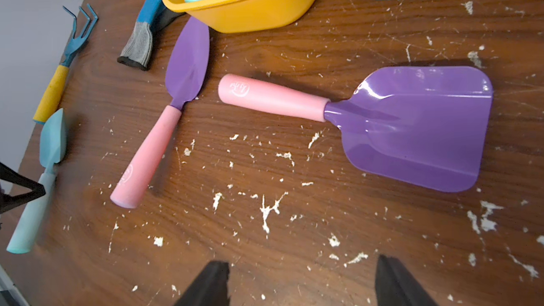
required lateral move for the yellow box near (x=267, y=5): Left
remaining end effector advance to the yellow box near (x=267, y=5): 0.187 m
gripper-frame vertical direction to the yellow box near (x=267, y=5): Up
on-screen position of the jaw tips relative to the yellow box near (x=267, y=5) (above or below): Below
